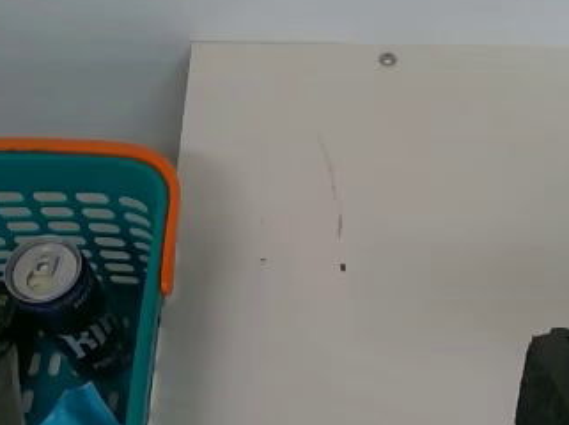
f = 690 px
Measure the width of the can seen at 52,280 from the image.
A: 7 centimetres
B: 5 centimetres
B: 5 centimetres
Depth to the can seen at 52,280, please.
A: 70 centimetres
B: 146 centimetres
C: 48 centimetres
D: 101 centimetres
C: 48 centimetres
